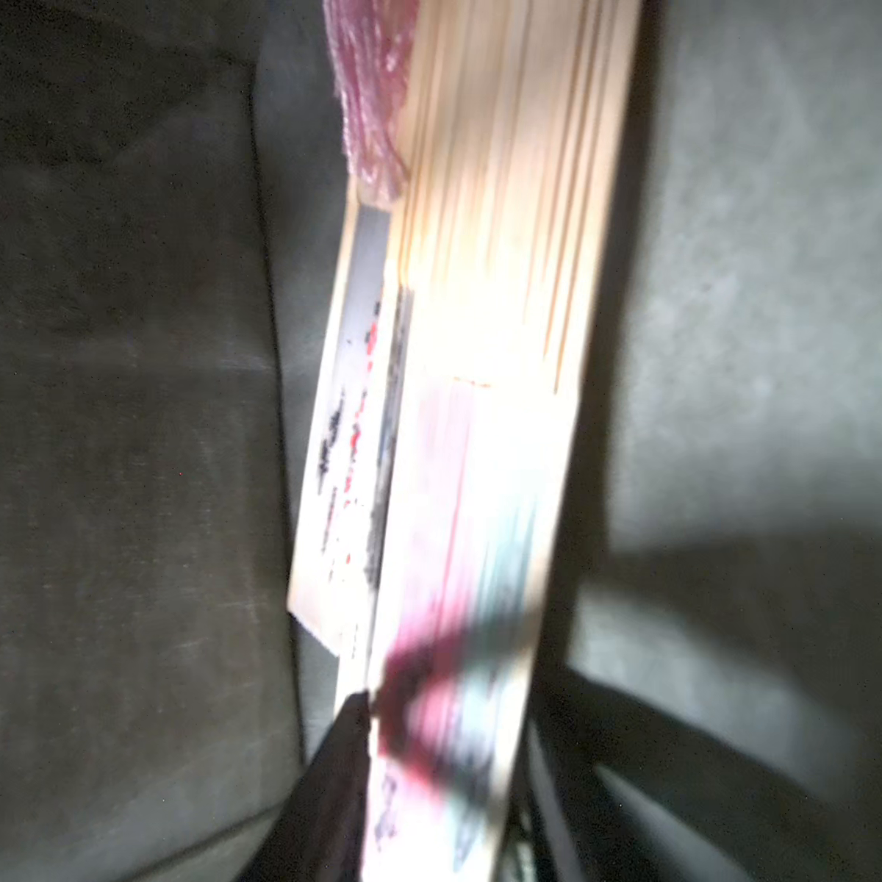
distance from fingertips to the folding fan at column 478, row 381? About 0.061 meters.
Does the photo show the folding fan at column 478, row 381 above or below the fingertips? Above.
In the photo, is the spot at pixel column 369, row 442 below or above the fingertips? Above.
